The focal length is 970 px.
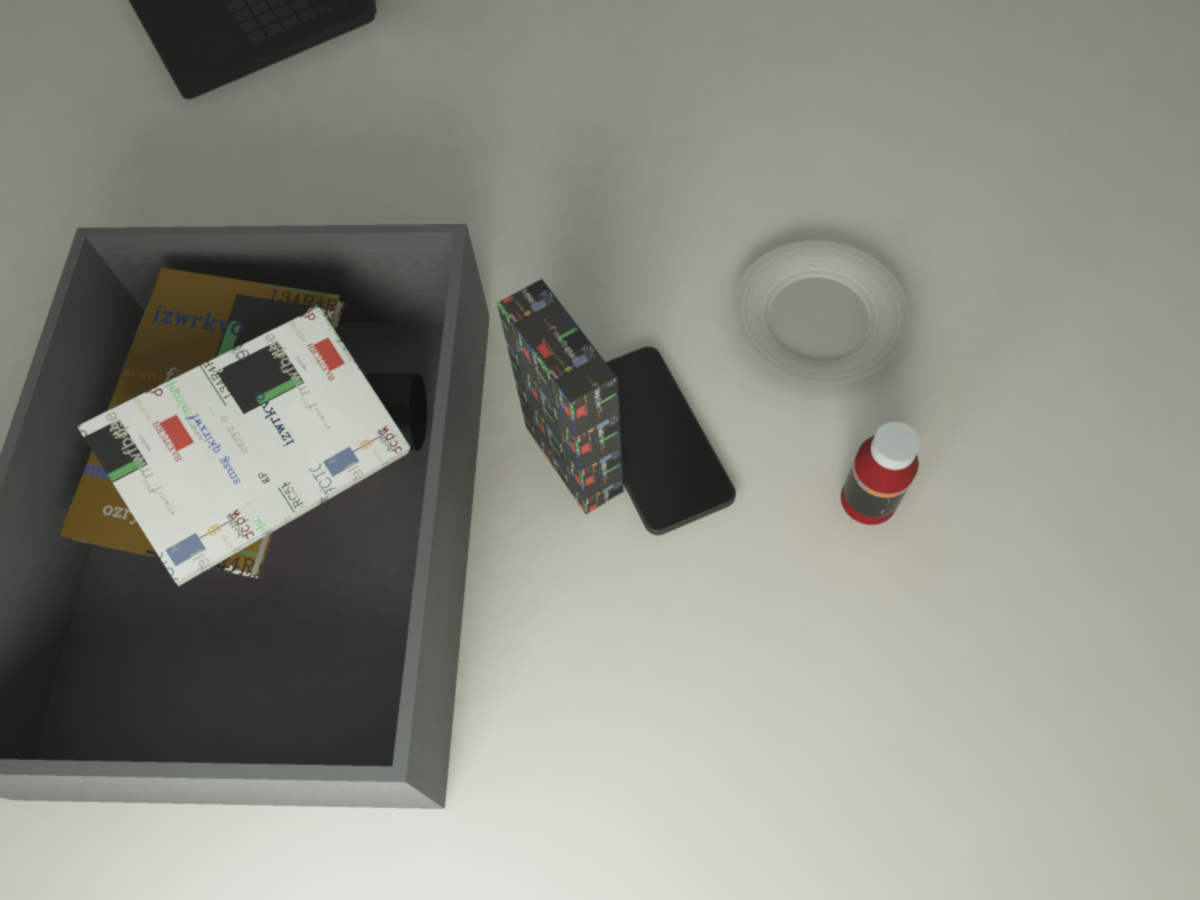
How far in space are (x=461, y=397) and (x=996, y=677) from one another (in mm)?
427

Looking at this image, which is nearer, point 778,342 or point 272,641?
point 272,641

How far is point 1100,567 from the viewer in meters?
0.712

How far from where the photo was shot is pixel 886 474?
66.8 centimetres

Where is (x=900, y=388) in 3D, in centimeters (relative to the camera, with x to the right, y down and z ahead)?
(24.3, -5.0, 78.7)

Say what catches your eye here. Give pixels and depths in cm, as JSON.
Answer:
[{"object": "phone", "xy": [665, 447], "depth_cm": 76.2}, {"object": "bottle", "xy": [881, 474], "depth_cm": 67.0}]

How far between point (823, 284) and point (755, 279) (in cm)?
5.9

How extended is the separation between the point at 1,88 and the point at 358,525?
25.46 inches

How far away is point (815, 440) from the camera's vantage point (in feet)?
2.522

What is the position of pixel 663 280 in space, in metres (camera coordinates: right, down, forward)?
(0.055, -0.147, 0.846)

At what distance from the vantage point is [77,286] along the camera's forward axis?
73.1 centimetres

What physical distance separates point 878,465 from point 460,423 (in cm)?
29.6

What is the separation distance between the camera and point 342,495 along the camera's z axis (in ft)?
2.498

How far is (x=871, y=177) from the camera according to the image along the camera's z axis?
888 millimetres

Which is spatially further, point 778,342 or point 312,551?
point 778,342

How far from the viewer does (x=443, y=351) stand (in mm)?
679

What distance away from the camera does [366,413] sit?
0.687 metres

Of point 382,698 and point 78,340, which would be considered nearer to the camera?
point 382,698
